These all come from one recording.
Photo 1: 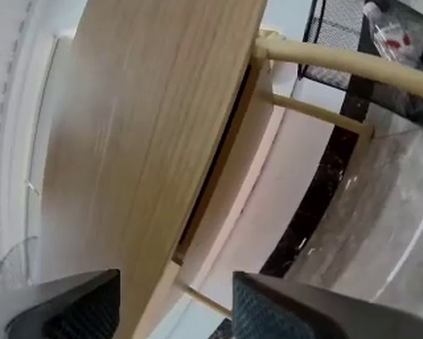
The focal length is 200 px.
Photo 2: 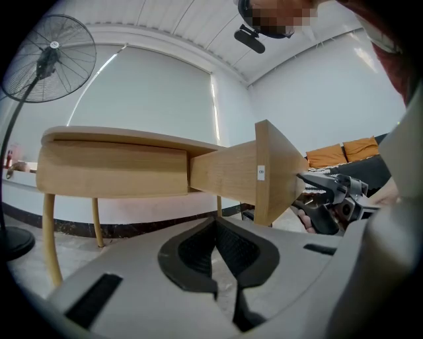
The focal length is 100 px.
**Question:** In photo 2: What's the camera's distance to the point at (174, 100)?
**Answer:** 1047 mm.

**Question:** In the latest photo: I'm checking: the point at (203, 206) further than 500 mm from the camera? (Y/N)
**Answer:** Y.

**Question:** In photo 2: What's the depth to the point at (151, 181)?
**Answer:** 196 mm.

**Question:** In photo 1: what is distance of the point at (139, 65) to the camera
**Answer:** 104 mm.

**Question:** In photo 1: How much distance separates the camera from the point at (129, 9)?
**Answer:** 100 mm.

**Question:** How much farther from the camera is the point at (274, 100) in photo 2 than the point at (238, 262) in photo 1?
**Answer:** 777 mm.

